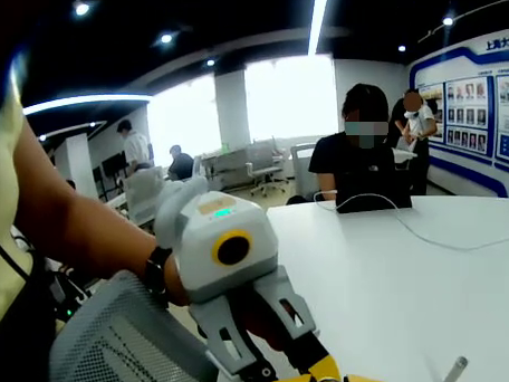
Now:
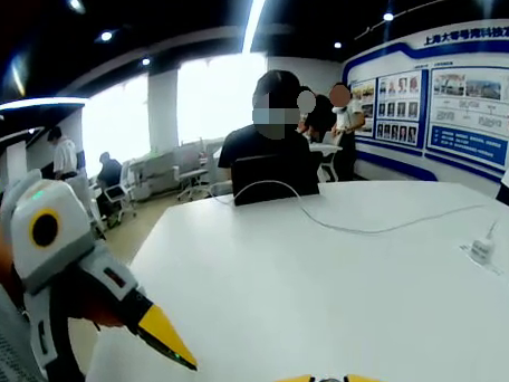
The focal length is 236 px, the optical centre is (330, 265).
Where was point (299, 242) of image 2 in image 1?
[407, 254]
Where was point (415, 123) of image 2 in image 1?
[484, 131]
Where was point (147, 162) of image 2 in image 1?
[219, 157]
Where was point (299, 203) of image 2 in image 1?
[397, 216]
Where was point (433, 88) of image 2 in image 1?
[499, 96]
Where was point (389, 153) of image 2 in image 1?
[459, 160]
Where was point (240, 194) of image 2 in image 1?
[344, 204]
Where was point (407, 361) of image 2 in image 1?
[491, 352]
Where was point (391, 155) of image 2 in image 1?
[461, 162]
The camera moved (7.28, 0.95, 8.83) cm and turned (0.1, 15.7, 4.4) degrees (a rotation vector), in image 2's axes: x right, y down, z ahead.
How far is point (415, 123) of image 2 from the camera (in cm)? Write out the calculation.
Same point in image 1: (484, 131)
Lens distortion: too large to triangulate
Depth by eye ≈ 247.1 cm
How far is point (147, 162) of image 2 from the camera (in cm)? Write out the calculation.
Same point in image 1: (219, 157)
Lens distortion: too large to triangulate
Depth by eye ≈ 303.2 cm
